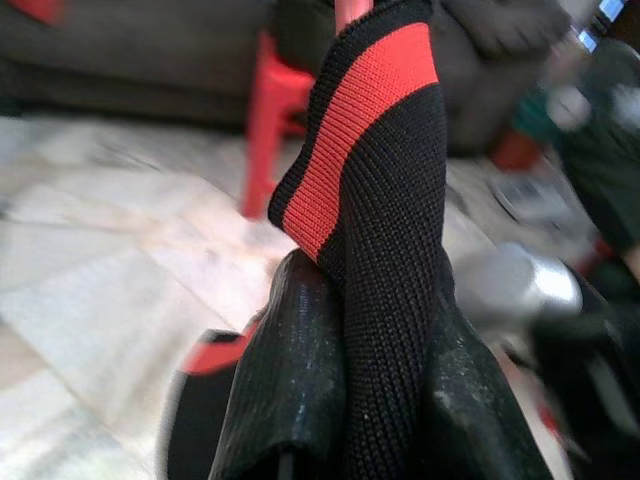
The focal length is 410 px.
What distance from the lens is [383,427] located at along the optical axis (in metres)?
0.06

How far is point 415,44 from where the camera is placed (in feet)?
0.23

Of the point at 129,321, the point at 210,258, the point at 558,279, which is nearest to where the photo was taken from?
the point at 558,279

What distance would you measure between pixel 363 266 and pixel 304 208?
0.02 meters

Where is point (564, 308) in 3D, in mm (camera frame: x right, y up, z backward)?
(198, -56, -330)

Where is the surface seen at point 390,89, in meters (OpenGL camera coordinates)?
(0.011, 0.025, -0.067)

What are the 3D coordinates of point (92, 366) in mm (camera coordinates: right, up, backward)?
(-494, -271, -860)

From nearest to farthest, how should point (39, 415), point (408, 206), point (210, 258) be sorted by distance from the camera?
point (408, 206) → point (39, 415) → point (210, 258)

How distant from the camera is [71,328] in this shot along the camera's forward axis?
0.90m

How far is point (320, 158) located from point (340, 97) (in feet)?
0.04

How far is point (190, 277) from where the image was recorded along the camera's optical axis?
1033mm

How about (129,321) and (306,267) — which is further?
(129,321)

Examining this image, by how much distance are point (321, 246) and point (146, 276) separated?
104.2 cm

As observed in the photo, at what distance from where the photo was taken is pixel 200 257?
1.08m

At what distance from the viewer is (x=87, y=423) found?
2.599 ft

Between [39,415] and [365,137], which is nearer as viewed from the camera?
[365,137]

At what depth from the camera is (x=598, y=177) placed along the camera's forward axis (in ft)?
2.90

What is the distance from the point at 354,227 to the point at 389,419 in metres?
0.03

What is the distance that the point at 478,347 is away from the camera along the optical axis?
2.36 inches

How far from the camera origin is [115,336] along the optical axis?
906 millimetres

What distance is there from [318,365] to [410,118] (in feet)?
0.14

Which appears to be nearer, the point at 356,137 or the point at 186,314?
the point at 356,137
